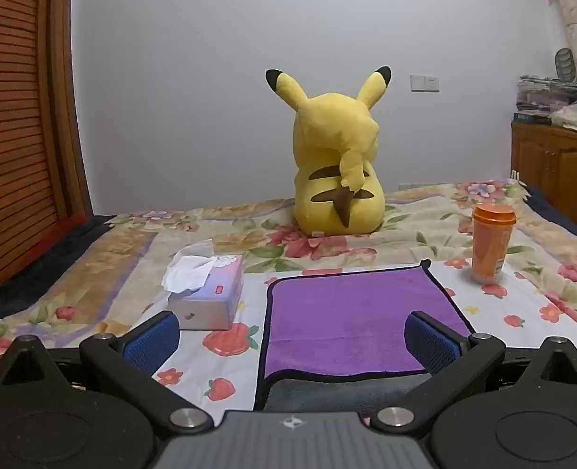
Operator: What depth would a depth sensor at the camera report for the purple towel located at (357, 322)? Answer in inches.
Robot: I'd say 19.2 inches.
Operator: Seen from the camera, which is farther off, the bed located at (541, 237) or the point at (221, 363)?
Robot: The bed located at (541, 237) lies farther out.
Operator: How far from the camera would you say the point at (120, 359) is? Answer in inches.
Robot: Depth: 3.2 inches.
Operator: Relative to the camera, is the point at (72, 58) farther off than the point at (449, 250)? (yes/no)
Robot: Yes.
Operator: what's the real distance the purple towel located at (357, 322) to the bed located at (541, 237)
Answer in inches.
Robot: Best guess: 24.9 inches.
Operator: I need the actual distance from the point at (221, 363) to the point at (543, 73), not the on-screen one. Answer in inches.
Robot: The distance is about 93.0 inches.
